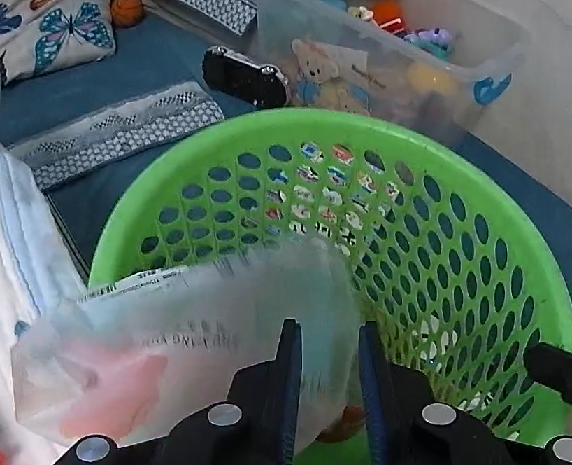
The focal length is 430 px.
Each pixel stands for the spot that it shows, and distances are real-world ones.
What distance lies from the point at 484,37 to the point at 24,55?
0.96 metres

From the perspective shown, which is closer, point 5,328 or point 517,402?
point 5,328

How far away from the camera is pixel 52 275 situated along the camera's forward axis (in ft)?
0.67

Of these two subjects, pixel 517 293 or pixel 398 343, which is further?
pixel 398 343

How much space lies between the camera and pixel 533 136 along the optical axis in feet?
2.38

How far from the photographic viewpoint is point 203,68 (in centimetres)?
79.1

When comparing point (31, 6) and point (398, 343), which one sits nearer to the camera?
point (398, 343)

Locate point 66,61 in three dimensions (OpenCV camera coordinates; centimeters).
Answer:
(-50.1, -37.5, 82.5)

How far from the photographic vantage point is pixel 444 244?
31.4 centimetres

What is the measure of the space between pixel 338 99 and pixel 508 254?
1.576 ft

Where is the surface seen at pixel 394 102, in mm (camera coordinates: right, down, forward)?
(157, -192, 601)

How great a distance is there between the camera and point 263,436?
72mm

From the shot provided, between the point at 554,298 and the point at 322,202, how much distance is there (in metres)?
0.19

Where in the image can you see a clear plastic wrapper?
[189, 345]

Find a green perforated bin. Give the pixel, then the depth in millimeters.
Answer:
(440,254), 320 millimeters

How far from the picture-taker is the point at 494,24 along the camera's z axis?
0.66 meters

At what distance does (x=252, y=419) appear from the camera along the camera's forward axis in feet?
0.25

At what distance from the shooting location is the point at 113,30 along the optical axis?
96.0cm

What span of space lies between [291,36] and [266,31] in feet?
0.22
